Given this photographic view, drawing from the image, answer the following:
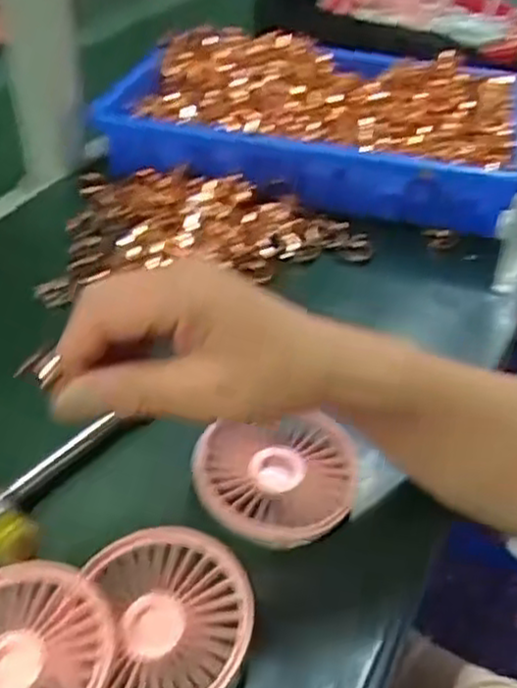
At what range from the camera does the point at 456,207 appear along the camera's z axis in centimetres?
60.9

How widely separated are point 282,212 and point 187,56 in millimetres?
228

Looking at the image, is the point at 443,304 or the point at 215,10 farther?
the point at 215,10

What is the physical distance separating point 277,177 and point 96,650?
424 millimetres

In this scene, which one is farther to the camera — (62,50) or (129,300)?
(62,50)

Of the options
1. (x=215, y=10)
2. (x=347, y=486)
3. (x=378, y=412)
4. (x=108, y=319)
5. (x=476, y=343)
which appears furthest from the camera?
(x=215, y=10)

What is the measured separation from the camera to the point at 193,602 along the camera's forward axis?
0.33 meters

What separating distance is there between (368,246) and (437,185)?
0.07m

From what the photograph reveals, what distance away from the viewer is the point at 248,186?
0.59m

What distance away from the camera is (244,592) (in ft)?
1.10

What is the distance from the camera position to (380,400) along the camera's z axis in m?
0.32

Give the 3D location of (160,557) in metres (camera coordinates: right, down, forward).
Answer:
(-0.048, 0.103, 0.357)

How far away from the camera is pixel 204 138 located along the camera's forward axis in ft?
1.99

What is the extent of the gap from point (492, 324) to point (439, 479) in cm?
20.5

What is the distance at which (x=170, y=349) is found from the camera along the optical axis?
29.2 cm

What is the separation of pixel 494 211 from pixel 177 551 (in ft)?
1.34

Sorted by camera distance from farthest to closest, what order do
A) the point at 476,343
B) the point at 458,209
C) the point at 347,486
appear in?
the point at 458,209
the point at 476,343
the point at 347,486

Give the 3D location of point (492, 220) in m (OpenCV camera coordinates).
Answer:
(0.196, -0.104, 0.621)

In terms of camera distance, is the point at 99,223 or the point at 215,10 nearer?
the point at 99,223

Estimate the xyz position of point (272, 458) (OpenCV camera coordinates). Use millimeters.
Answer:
(8, 63, 407)

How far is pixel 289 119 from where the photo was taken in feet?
2.16

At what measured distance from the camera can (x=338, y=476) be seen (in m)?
0.41

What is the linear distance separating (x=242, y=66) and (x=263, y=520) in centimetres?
48.4
